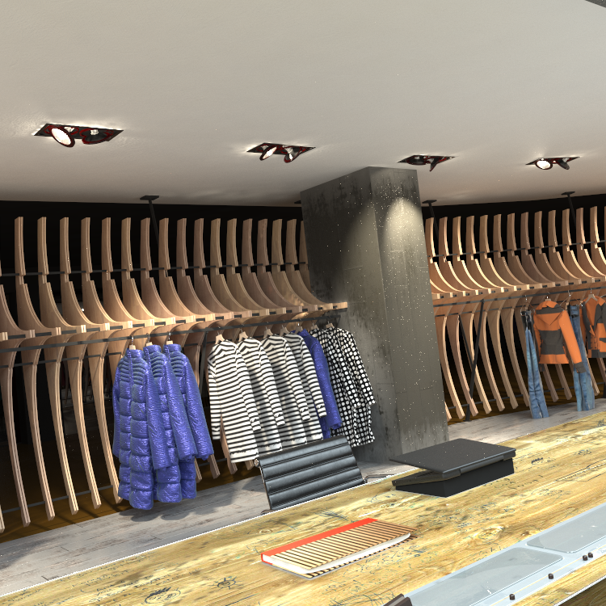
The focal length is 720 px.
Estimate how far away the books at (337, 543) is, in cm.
185.9
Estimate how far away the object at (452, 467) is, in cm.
246.4
